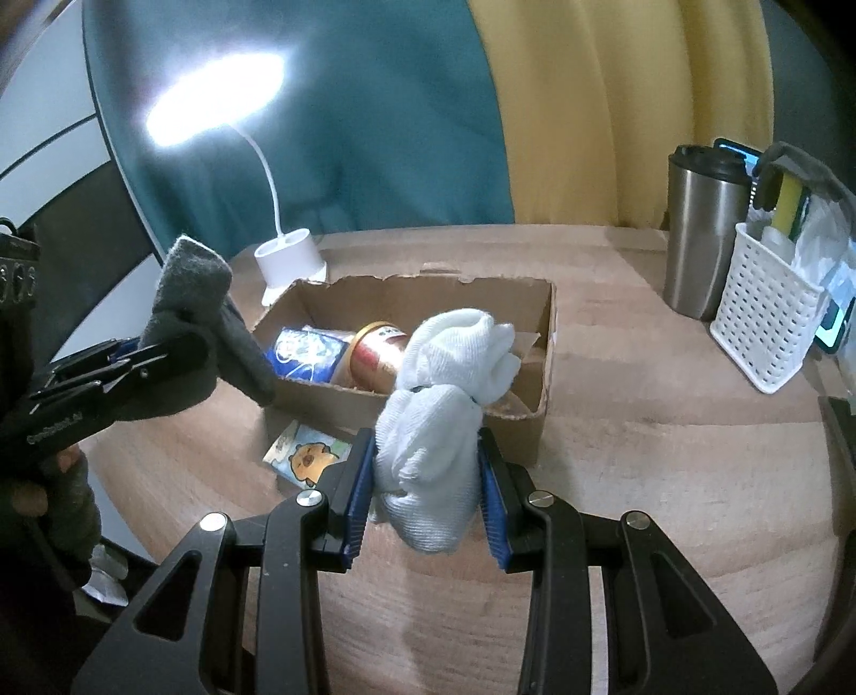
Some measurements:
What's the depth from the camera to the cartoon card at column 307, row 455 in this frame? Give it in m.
About 0.218 m.

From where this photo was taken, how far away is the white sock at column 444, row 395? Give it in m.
0.105 m, roughly.

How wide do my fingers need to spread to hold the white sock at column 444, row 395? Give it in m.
The white sock at column 444, row 395: about 0.035 m.

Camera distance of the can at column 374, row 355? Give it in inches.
9.3 in.

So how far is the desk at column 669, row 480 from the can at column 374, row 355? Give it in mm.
approx 229 mm

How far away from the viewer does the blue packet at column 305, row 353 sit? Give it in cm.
It's about 26.1 cm away.

